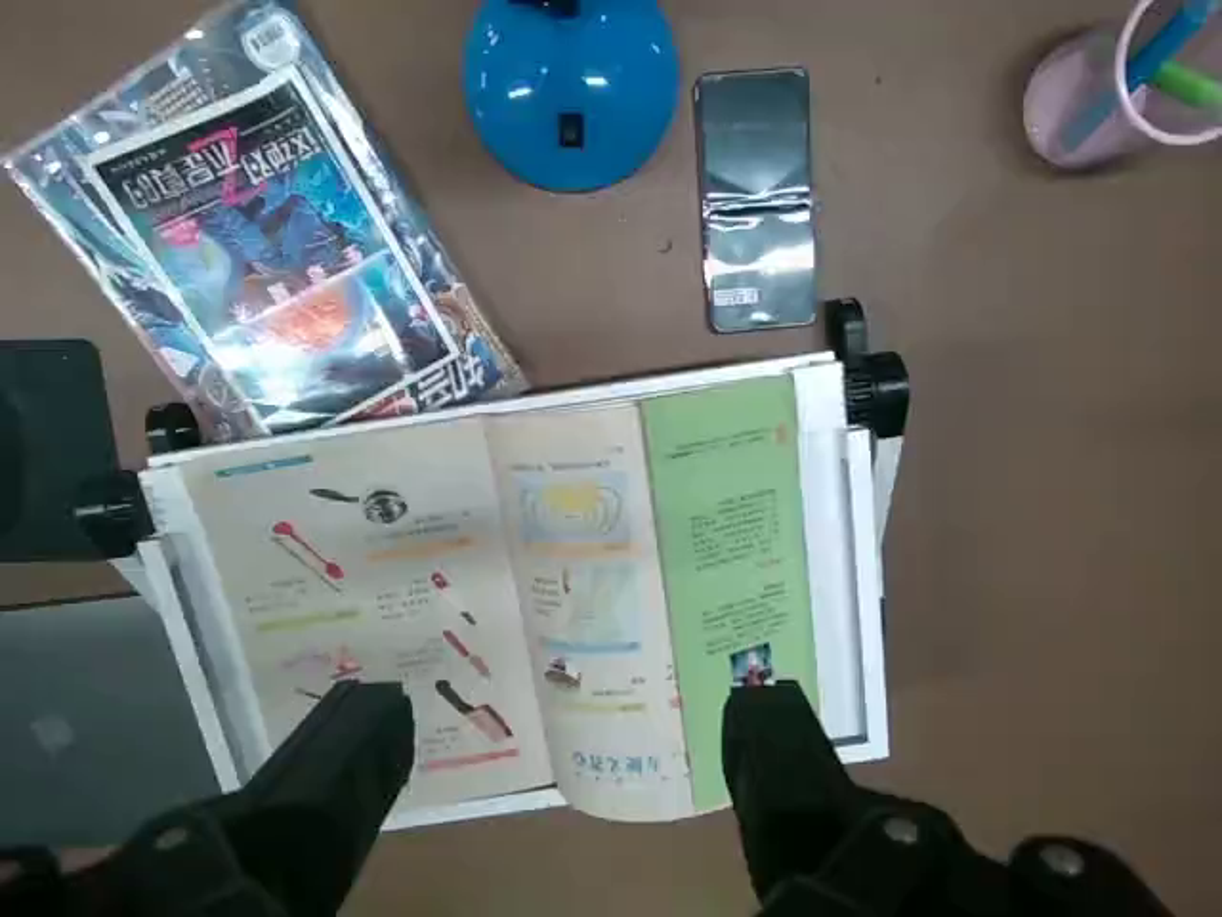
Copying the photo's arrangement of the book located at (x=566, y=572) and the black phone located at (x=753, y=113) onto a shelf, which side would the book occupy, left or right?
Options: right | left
left
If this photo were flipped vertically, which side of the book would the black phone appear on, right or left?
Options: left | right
right
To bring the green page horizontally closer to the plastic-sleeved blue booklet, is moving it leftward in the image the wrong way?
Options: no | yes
no
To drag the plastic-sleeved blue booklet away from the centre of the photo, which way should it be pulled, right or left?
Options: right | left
left
